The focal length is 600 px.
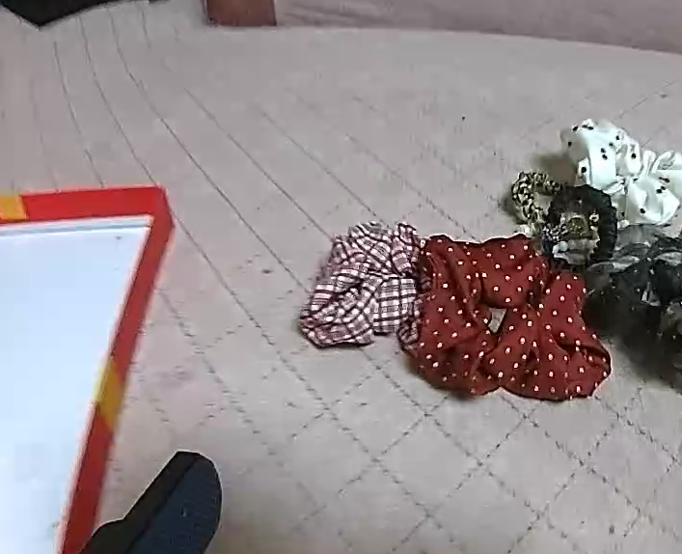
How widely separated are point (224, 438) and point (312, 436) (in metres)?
0.043

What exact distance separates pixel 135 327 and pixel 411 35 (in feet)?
1.335

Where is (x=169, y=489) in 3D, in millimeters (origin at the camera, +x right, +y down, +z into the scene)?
(-32, 37, 98)

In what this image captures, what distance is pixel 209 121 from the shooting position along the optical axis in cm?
46.5

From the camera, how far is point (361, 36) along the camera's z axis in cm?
56.1

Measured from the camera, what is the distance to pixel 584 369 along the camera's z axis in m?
0.261

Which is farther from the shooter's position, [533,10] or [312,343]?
[533,10]

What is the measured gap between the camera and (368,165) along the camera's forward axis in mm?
406

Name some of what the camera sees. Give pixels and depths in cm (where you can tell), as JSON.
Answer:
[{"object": "checked scrunchie", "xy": [358, 296], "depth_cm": 29.5}, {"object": "dark see-through scrunchie", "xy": [671, 306]}, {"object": "white dotted scrunchie", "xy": [628, 171], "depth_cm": 34.8}, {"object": "red dotted scrunchie", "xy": [503, 330], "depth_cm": 26.0}, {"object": "red tray", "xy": [122, 343], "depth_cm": 28.8}]

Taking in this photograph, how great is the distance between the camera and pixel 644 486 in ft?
0.762

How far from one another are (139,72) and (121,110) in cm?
7.2

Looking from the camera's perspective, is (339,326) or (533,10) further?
(533,10)

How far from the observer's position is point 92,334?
0.315 m

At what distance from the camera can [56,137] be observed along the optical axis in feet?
1.550

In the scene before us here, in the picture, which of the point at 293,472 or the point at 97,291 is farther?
the point at 97,291

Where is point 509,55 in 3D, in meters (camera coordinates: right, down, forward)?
(0.152, -0.211, 0.516)

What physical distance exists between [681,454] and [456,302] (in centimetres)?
13.3

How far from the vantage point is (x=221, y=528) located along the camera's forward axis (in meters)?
0.241
